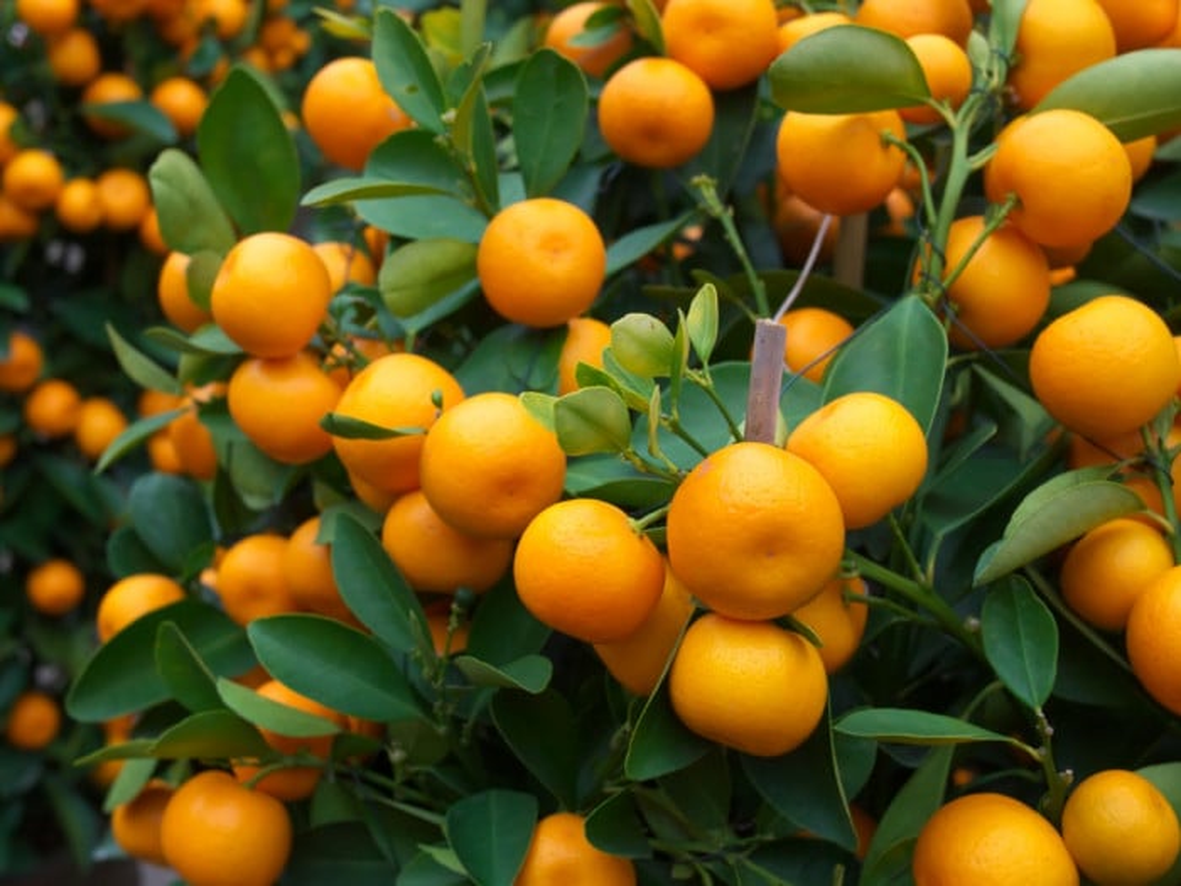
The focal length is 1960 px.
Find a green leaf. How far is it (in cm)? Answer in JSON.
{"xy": [334, 665], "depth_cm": 54.9}
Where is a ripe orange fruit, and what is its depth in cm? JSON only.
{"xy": [754, 530], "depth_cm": 44.7}
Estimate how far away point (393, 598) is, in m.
0.55
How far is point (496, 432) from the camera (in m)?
0.50
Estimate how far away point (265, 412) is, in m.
0.57
